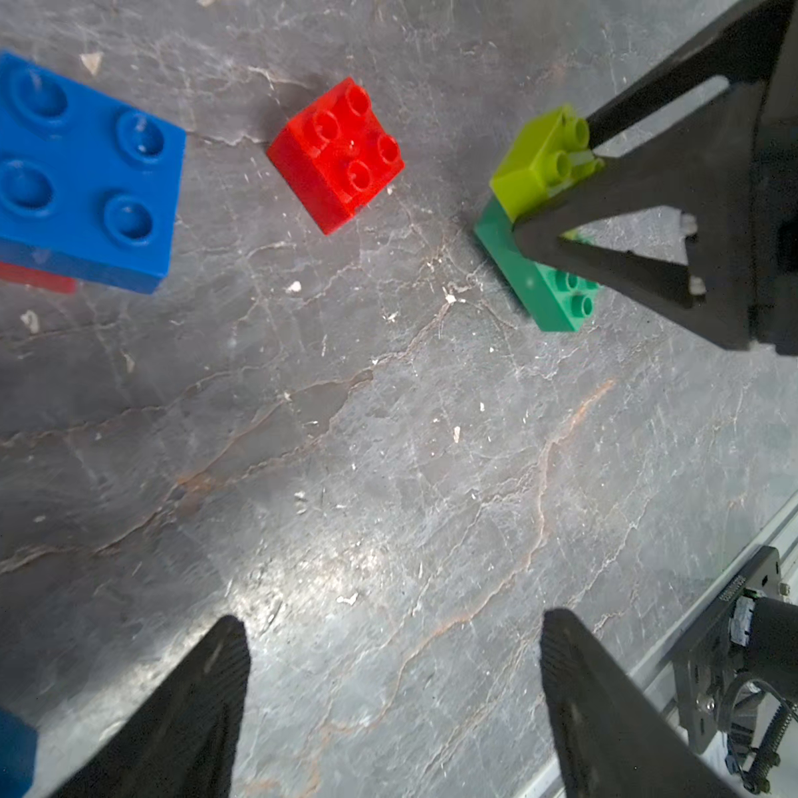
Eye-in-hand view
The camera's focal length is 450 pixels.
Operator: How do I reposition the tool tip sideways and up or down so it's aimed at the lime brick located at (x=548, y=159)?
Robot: Right: 2.1 inches / up: 3.3 inches
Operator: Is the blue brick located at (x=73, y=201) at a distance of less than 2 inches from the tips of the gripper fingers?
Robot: No
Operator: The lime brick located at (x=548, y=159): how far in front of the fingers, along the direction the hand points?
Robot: 4.2 inches
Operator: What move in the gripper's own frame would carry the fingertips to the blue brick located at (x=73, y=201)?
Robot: Left: 2.4 inches / up: 3.1 inches / forward: 1.1 inches
